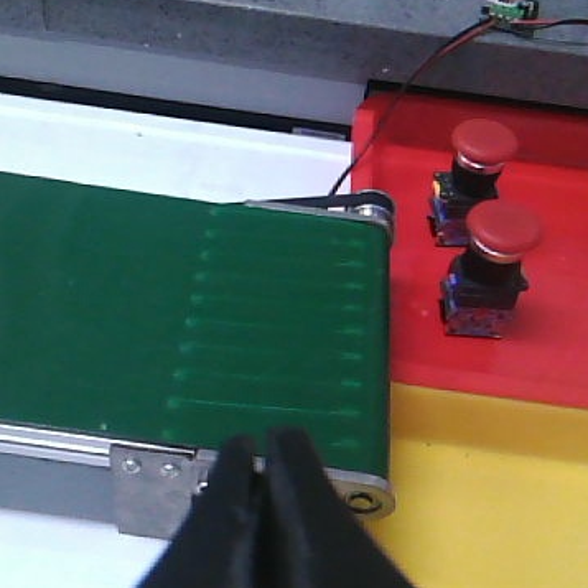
If each half of the frame held a separate inventory, which half's inventory, left or right, would contain the round red button near column 486, row 142? -> Right.
Which way, left or right, should the robot turn its wrist to bring the round red button near column 486, row 142 to the middle of the picture? -> Right.
